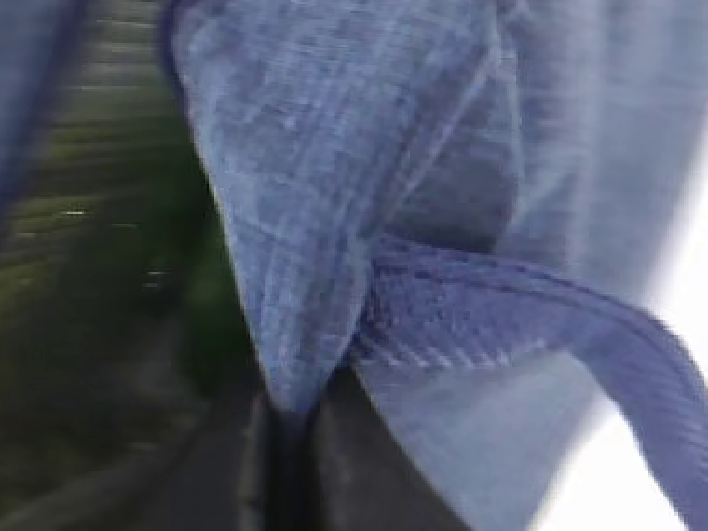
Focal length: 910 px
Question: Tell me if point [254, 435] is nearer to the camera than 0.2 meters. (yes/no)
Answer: yes

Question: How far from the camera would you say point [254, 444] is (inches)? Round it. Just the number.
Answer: 4

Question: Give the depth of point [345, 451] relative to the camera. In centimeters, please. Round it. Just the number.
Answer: 9

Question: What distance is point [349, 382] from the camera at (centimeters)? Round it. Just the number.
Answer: 11

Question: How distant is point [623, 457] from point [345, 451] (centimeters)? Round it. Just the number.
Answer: 23

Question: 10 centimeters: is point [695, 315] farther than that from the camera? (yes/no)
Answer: yes

